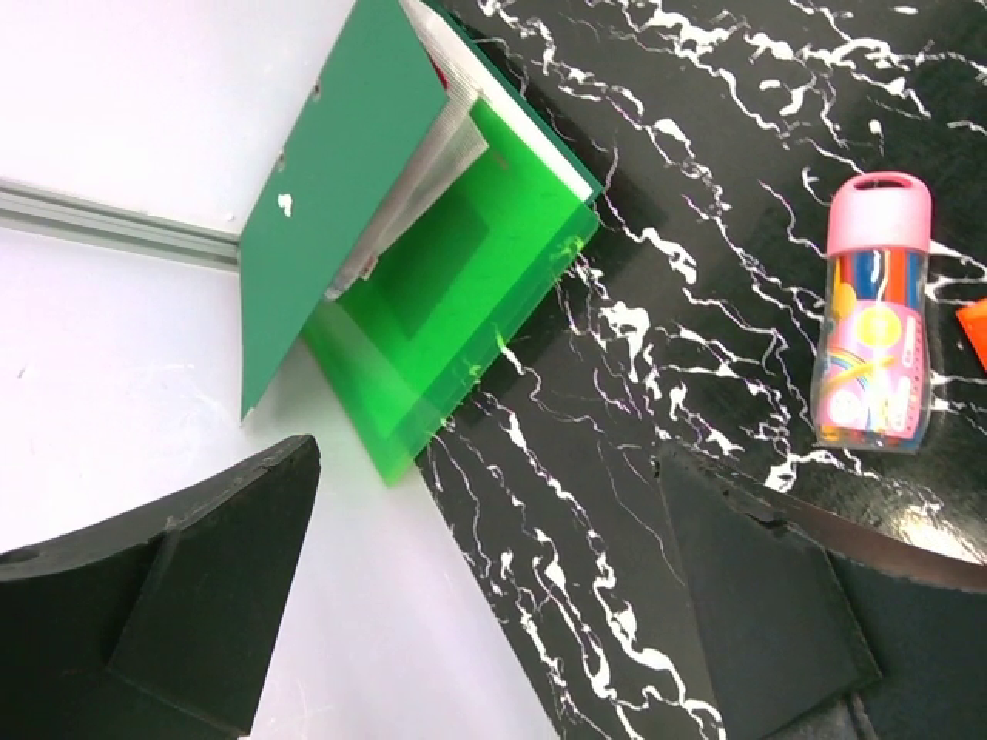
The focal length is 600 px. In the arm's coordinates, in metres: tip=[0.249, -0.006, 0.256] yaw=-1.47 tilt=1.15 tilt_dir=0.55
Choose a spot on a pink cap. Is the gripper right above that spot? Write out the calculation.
Pink cap: at (882, 208)
Going straight down, the gripper lands at: (801, 447)
Error right in the picture ≈ 0.052 m
Error up in the picture ≈ 0.112 m
Picture right, in the arm's axes = (cos(yaw), sin(yaw)) = (cos(-1.47), sin(-1.47)) = (0.101, -0.995)
Picture up, in the arm's axes = (-sin(yaw), cos(yaw)) = (0.995, 0.101)
Move = error right · picture right + error up · picture up = 0.052 · (0.101, -0.995) + 0.112 · (0.995, 0.101) = (0.117, -0.040) m
Target = tip + move = (0.249, -0.006) + (0.117, -0.040) = (0.366, -0.046) m
Distance to move = √(0.117² + (-0.040)²) = 0.124 m
Lined up (within 0.02 m)? 0.124 ≥ 0.02, so no
